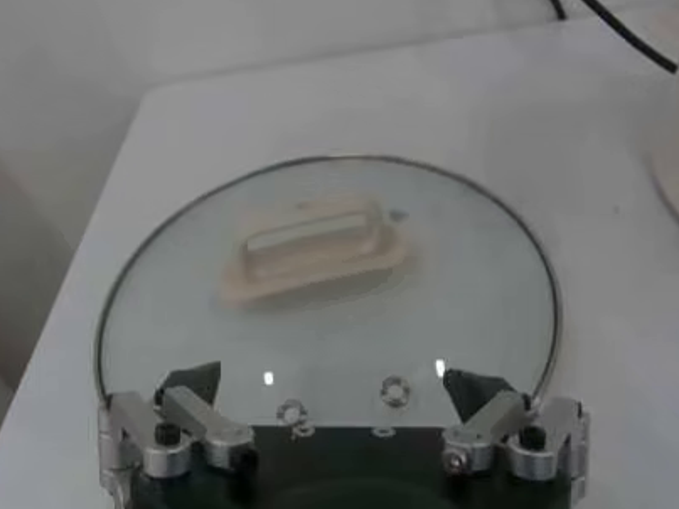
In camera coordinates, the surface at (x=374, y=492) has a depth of 13.8 cm.
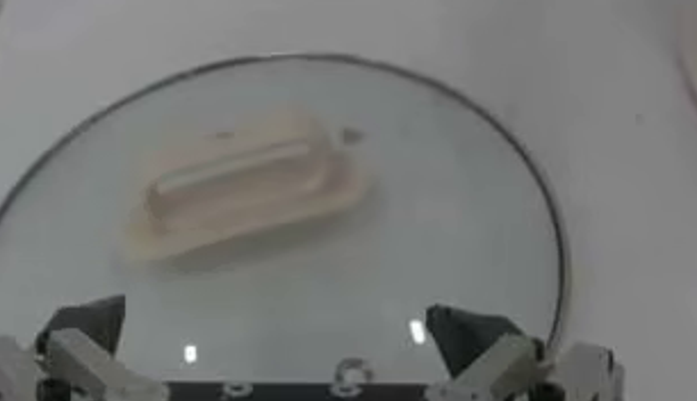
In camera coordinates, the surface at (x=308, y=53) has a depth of 44.9 cm.
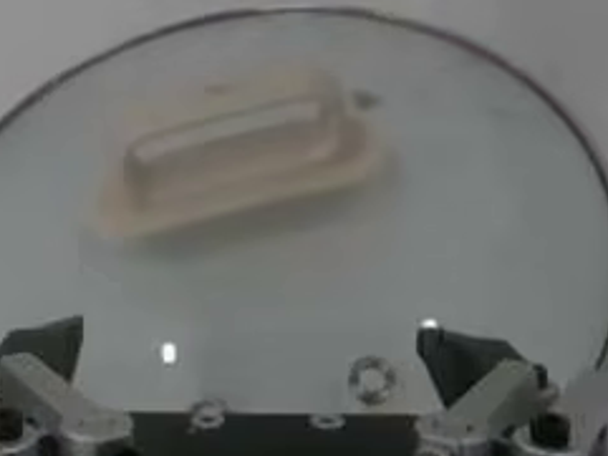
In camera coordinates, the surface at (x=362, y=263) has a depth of 31.5 cm.
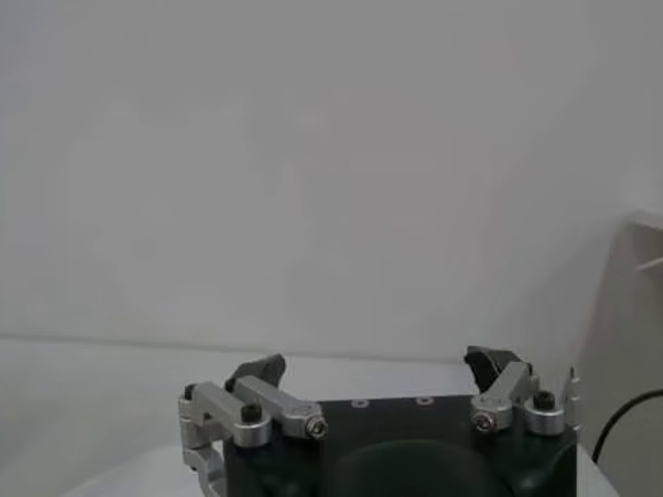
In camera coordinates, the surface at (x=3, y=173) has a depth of 57.8 cm.
